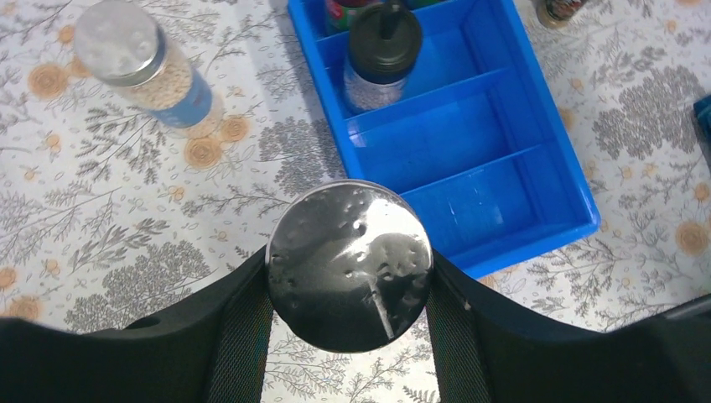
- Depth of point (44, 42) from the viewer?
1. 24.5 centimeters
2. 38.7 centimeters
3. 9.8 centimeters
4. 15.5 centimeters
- 2. 38.7 centimeters
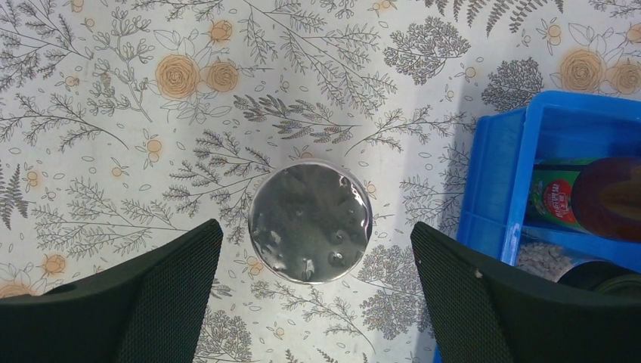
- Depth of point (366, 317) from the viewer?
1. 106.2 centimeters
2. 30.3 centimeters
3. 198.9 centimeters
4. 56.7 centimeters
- 2. 30.3 centimeters
